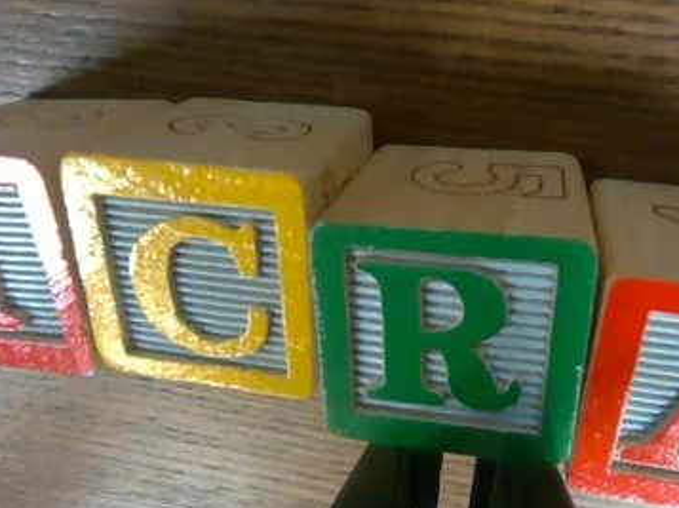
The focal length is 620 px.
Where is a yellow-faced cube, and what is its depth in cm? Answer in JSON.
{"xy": [202, 187], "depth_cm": 6.7}
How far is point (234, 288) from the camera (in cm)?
7.3
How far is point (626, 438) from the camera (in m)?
0.070
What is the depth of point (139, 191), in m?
0.069
